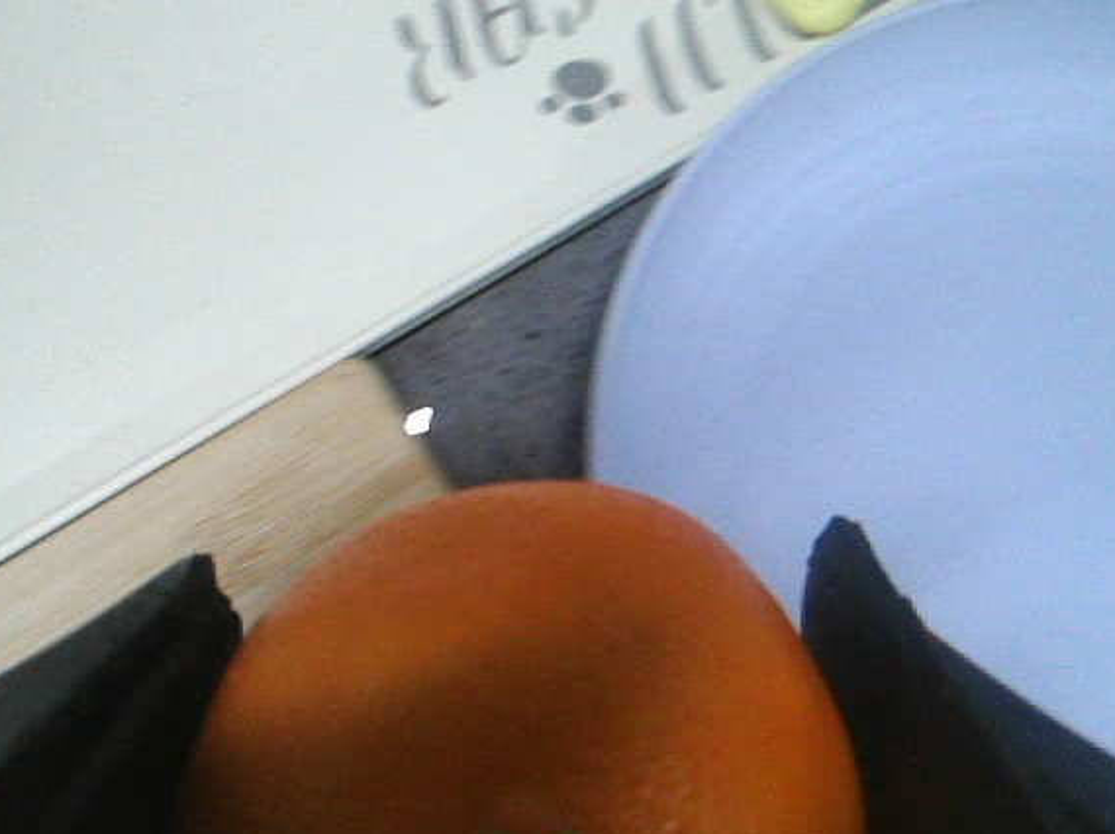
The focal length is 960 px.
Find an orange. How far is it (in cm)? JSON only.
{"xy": [526, 670], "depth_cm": 8.4}
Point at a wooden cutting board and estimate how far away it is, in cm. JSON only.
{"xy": [316, 464], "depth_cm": 20.9}
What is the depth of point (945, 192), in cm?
23.8
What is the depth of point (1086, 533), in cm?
21.1
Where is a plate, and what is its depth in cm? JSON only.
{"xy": [886, 318], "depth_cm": 22.8}
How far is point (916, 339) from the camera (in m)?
0.226
